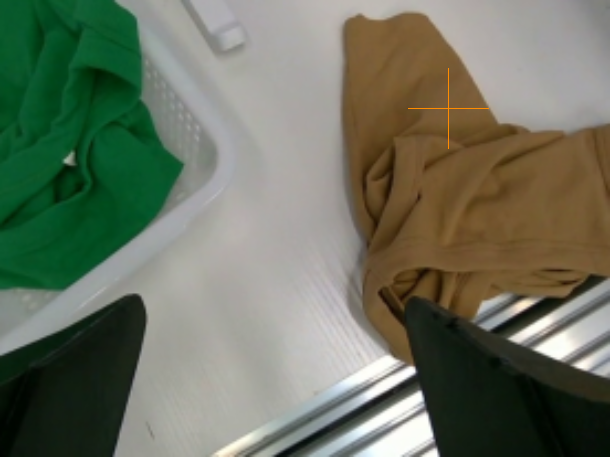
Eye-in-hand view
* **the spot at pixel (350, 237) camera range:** 40cm
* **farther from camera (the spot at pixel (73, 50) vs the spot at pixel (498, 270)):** the spot at pixel (498, 270)
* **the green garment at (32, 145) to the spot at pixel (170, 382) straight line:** 22cm
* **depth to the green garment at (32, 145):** 34cm
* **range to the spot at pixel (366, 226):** 39cm
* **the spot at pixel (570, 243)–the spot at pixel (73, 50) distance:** 41cm
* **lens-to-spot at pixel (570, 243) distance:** 37cm
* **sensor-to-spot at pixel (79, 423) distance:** 10cm
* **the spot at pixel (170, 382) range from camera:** 36cm
